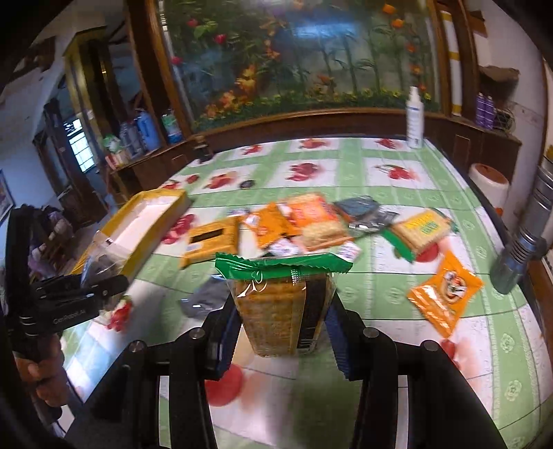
> Estimate the extra distance from the camera to the round logo at 445,293 compared with the cracker pack at 280,307. [inches]
Approx. 2.6 in.
> Work out how far pixel 302,184 is from the camera's viewpoint. [inches]
Approx. 15.7 in.
> Which one's nearer, pixel 364,73 or pixel 263,93?
Pixel 364,73.
> From the camera, how far is pixel 277,406? [inches]
Approx. 5.4 in.
> Depth reading at pixel 180,328? [inches]
Approx. 8.4 in.
> Which of pixel 336,226 and pixel 167,118 is at the greater distance from the camera?
Pixel 167,118.
